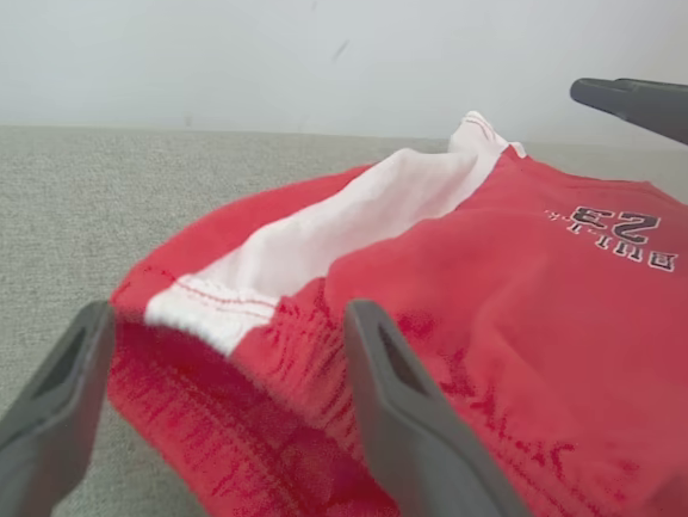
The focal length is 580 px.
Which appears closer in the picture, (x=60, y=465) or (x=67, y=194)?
(x=60, y=465)

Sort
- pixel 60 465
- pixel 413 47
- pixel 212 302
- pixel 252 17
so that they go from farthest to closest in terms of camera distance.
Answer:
pixel 413 47, pixel 252 17, pixel 212 302, pixel 60 465

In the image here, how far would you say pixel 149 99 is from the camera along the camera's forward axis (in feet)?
1.471

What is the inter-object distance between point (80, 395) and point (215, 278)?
6.9cm

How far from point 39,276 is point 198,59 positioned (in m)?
0.312

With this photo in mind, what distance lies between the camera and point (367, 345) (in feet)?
0.322

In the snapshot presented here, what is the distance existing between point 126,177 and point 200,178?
3.5 cm

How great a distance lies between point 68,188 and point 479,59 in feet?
1.424

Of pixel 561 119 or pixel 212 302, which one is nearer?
pixel 212 302

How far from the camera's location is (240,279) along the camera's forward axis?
0.148 meters

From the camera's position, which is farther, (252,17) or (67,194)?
(252,17)

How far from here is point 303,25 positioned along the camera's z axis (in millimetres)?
471

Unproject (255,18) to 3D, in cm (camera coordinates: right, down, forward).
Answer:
(-6.8, -18.4, 45.0)

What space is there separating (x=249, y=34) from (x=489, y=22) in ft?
0.711

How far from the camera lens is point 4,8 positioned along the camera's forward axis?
364mm

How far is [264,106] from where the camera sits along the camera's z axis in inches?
19.57

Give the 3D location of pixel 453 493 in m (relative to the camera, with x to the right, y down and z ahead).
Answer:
(0.013, 0.029, 0.073)

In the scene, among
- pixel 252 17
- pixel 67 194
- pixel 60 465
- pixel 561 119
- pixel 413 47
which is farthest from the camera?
pixel 561 119

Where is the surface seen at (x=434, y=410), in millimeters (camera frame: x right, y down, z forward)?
(13, 22, 85)

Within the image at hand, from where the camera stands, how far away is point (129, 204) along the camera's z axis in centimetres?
23.1

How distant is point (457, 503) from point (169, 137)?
0.869 ft

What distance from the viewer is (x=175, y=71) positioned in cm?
44.5

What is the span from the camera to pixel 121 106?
0.440m
